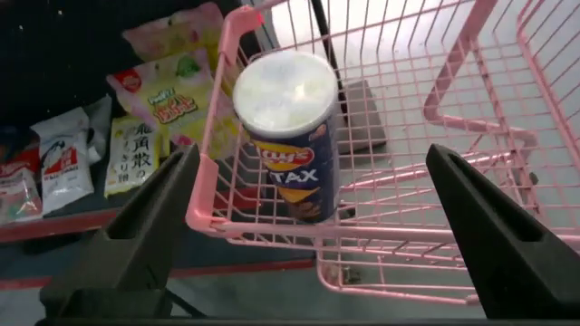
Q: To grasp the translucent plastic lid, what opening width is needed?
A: Maybe 67 mm.
